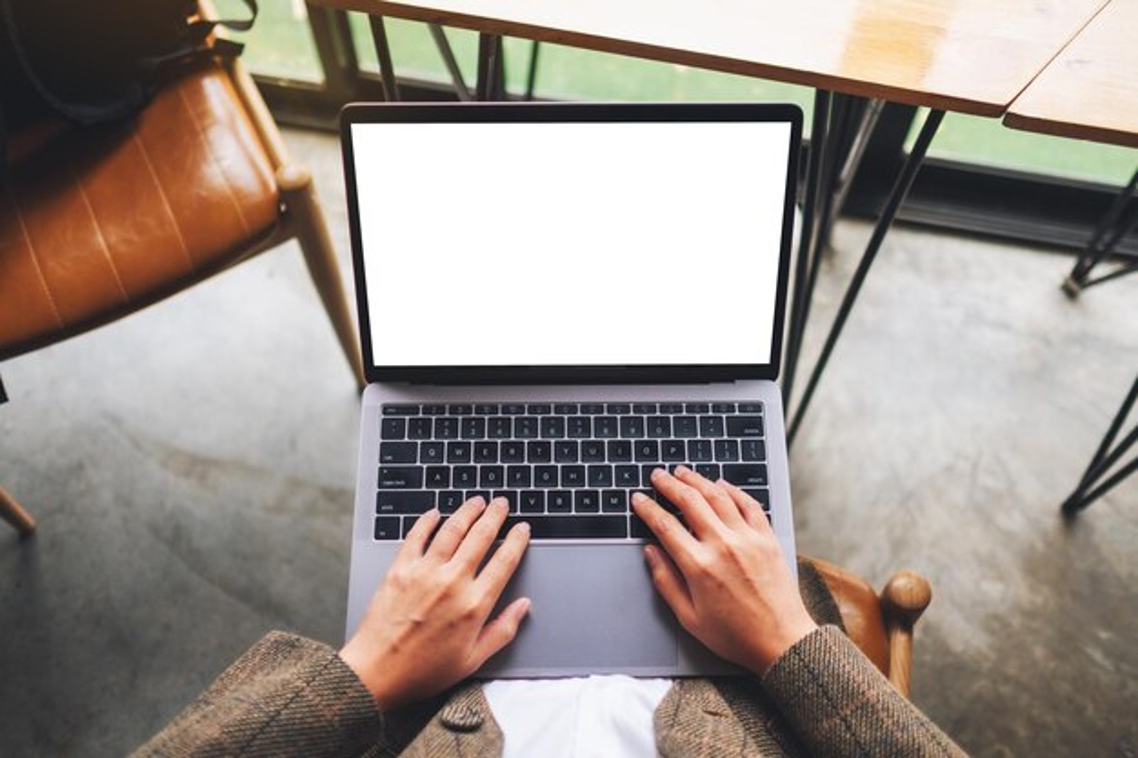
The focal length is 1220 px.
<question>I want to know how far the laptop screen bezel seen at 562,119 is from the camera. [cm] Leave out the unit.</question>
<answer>78.9</answer>
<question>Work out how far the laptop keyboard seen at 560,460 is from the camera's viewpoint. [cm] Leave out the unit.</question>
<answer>85.6</answer>
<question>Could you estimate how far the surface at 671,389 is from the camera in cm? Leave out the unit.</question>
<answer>87.5</answer>
